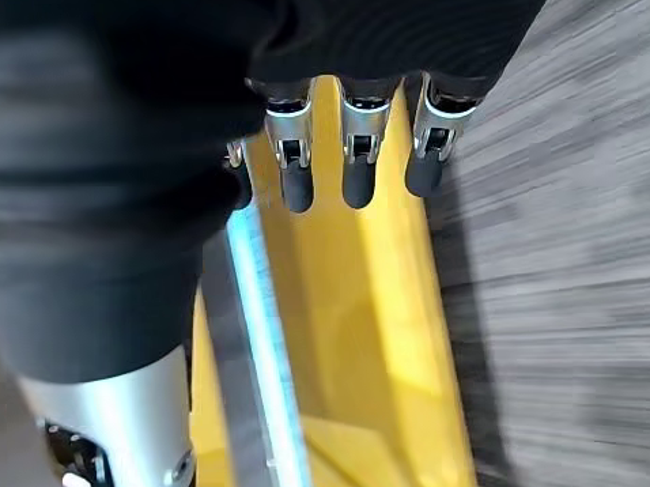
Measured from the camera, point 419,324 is 56 centimetres away.
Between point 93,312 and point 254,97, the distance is 4 centimetres.
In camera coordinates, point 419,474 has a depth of 59 centimetres.
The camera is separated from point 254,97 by 6 centimetres.
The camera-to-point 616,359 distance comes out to 54 centimetres.
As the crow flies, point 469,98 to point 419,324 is 47 centimetres.
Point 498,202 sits 64 centimetres from the camera.
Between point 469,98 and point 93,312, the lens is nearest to point 93,312.
